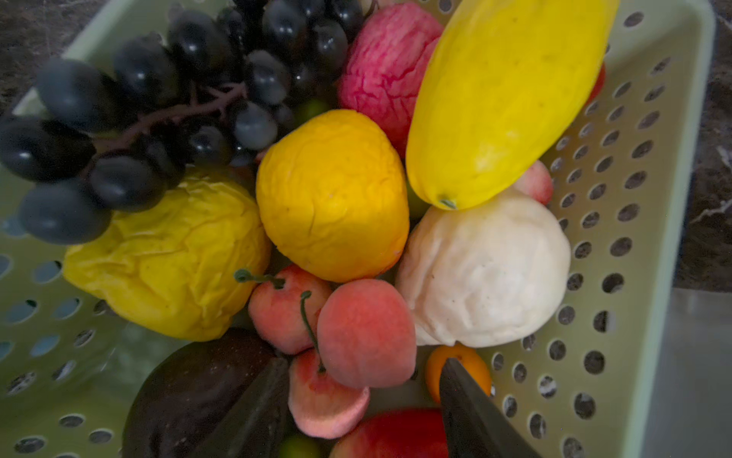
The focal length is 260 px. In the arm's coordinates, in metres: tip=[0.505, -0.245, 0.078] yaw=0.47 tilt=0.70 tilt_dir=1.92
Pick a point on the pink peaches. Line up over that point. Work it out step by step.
Pink peaches: pixel (364, 333)
Where the gripper would land: (361, 376)
Error right in the picture: about 0.001 m
Error up in the picture: about 0.015 m
Picture right, in the arm's axes = (cos(yaw), sin(yaw)) = (cos(0.47), sin(0.47)) = (0.892, 0.453)
Picture up, in the arm's axes = (-sin(yaw), cos(yaw)) = (-0.453, 0.892)
Move = error right * picture right + error up * picture up = 0.001 * (0.892, 0.453) + 0.015 * (-0.453, 0.892) = (-0.006, 0.014) m
Target = tip + move = (0.505, -0.245) + (-0.006, 0.014) = (0.499, -0.231) m
Distance to move = sqrt((-0.006)^2 + 0.014^2) = 0.015 m
Already lined up (within 0.02 m)? 0.015 < 0.02, so yes
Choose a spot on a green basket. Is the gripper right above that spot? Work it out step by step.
Green basket: pixel (634, 221)
Where the gripper would land: (361, 376)
Error right in the picture: about 0.109 m
Error up in the picture: about 0.053 m
Picture right, in the arm's axes = (cos(yaw), sin(yaw)) = (cos(0.47), sin(0.47)) = (0.892, 0.453)
Picture up, in the arm's axes = (-sin(yaw), cos(yaw)) = (-0.453, 0.892)
Move = error right * picture right + error up * picture up = 0.109 * (0.892, 0.453) + 0.053 * (-0.453, 0.892) = (0.073, 0.097) m
Target = tip + move = (0.505, -0.245) + (0.073, 0.097) = (0.578, -0.148) m
Distance to move = sqrt(0.073^2 + 0.097^2) = 0.121 m
Lined up (within 0.02 m)? 0.121 >= 0.02, so no
